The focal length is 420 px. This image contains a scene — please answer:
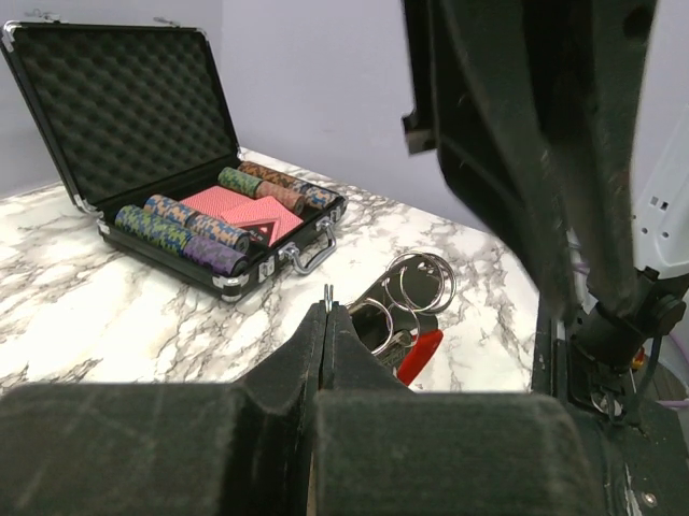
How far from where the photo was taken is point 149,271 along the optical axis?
1.624 feet

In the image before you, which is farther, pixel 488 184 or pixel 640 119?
pixel 640 119

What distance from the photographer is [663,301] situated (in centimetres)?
41.0

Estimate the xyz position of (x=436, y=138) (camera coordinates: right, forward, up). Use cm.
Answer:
(3.5, 16.5, 4.9)

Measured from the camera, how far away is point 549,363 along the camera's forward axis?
0.490m

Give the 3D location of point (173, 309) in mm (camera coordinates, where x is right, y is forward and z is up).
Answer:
(-186, 451, -49)

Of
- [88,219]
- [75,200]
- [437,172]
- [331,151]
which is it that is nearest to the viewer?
[75,200]

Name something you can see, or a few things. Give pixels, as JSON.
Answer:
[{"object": "red crescent", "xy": [420, 355]}]

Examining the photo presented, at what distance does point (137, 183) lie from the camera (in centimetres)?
57.3

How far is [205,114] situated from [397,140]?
1.119 ft

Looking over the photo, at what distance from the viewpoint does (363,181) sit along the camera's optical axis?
2.787ft

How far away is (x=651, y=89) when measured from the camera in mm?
605

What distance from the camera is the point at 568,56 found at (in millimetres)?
124

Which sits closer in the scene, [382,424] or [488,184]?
[382,424]

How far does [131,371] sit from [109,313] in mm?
86

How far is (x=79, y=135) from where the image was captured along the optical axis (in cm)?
50.1

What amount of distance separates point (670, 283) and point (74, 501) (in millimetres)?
498

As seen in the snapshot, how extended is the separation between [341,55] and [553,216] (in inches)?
28.94
